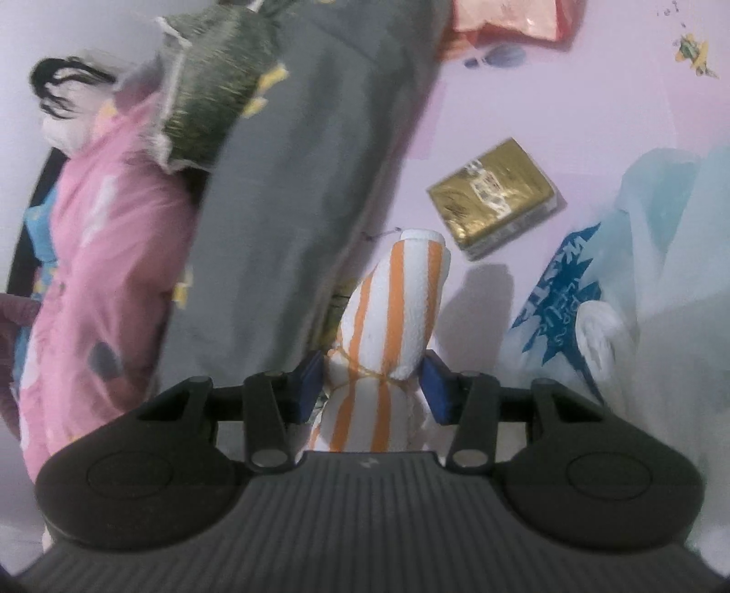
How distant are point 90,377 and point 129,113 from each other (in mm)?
487

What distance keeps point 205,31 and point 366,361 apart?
2.125ft

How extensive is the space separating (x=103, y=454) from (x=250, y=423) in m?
0.035

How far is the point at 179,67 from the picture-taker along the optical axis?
1.286ft

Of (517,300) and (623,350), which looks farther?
(517,300)

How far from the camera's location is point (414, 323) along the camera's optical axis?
0.120 m

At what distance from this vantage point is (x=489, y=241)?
0.211m

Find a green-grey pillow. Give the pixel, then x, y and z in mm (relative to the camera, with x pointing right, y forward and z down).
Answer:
(210, 91), at (-203, 357, -241)

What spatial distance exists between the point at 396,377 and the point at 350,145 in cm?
19.6

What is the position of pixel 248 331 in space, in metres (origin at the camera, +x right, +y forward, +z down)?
(-0.091, 0.246, 0.038)

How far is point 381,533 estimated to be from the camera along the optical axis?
1.61 inches

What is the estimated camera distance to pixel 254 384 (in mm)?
87

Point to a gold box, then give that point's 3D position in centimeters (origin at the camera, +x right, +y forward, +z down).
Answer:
(495,196), at (8.0, 20.4, -5.3)

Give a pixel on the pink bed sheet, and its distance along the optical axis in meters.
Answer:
[525,91], 0.236 meters

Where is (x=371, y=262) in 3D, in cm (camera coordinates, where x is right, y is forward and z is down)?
(0.2, 26.9, -1.4)

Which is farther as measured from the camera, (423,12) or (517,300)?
(423,12)

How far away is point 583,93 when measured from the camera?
0.676 ft

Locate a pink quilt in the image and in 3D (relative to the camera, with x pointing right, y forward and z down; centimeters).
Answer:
[105, 256], at (-29.3, 29.9, -2.7)

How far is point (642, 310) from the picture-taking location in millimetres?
99

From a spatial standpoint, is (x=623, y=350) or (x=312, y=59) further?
(x=312, y=59)

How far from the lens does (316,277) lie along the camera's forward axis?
0.824 ft
